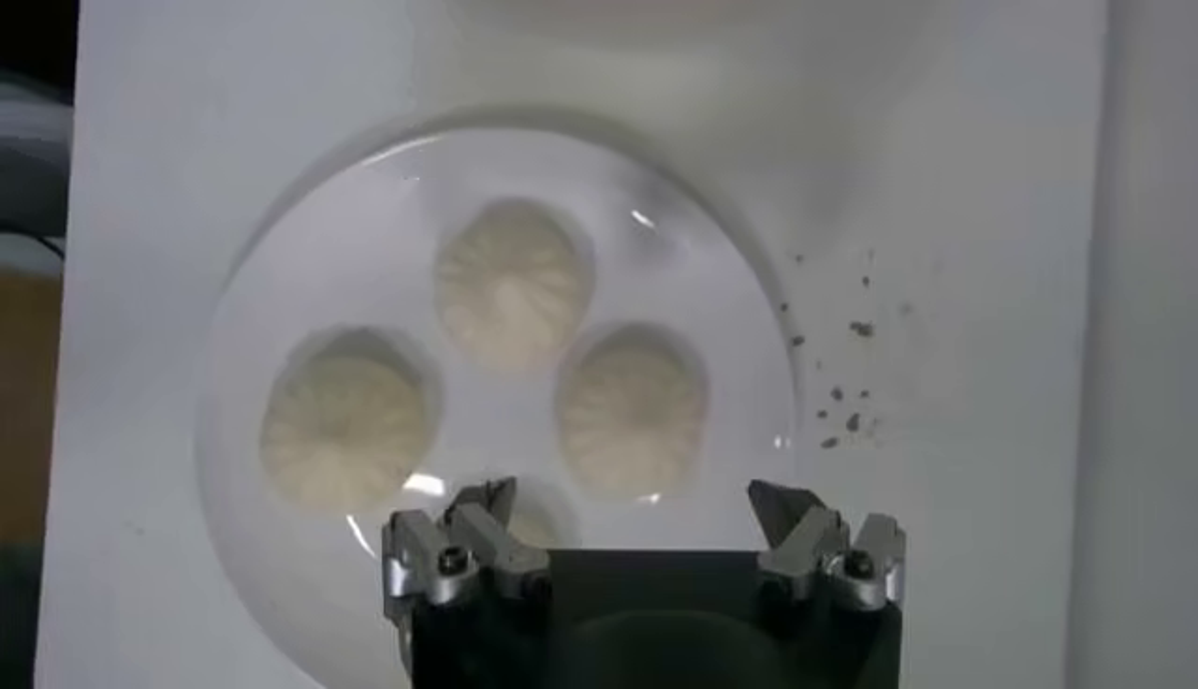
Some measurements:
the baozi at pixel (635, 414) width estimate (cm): 8.2
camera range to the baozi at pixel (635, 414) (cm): 34.4
